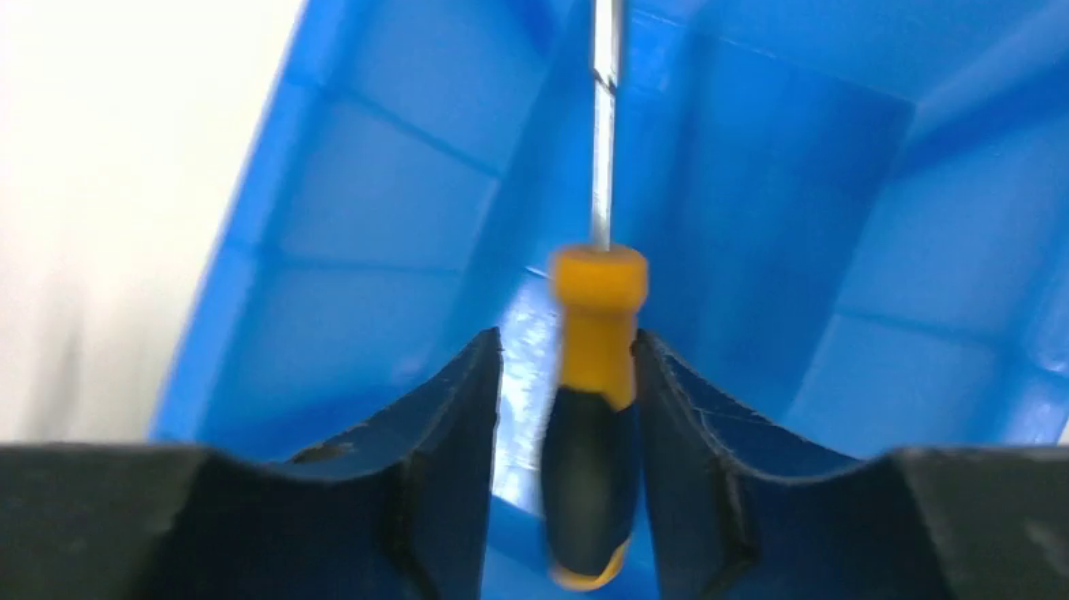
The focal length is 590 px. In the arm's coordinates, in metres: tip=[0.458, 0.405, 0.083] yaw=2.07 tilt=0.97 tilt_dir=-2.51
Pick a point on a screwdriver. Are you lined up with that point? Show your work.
Screwdriver: pixel (595, 314)
Going straight down, the gripper lands at: (568, 341)
Error right in the image ~ 0.008 m
Error up in the image ~ 0.006 m
Image right, in the arm's axes = (cos(yaw), sin(yaw)) = (cos(2.07), sin(2.07)) = (-0.479, 0.878)
Image up, in the arm's axes = (-sin(yaw), cos(yaw)) = (-0.878, -0.479)
Move = error right * image right + error up * image up = 0.008 * (-0.479, 0.878) + 0.006 * (-0.878, -0.479) = (-0.009, 0.004) m
Goal = tip + move = (0.458, 0.405) + (-0.009, 0.004) = (0.449, 0.409) m
Length of the move = sqrt((-0.009)**2 + 0.004**2) = 0.010 m
Lined up (within 0.02 m)? 0.010 < 0.02, so yes
